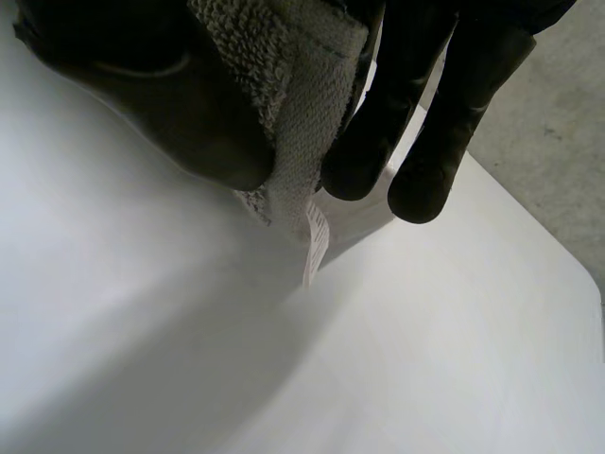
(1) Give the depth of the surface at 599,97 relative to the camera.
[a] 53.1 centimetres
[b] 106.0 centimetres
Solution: a
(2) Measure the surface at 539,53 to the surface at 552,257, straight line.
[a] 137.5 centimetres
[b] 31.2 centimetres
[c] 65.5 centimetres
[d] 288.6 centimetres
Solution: b
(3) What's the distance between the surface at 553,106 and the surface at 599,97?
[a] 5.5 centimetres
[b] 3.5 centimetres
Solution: a
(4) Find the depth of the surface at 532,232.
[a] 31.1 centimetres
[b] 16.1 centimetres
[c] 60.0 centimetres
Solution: c
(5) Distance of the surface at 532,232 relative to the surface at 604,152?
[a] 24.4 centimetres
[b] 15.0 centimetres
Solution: b
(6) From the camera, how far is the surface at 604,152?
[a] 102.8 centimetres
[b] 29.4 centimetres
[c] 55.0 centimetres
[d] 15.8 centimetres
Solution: c
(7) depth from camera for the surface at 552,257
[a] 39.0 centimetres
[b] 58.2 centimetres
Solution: b
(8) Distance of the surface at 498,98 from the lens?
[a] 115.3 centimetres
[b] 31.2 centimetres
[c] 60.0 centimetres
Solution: c
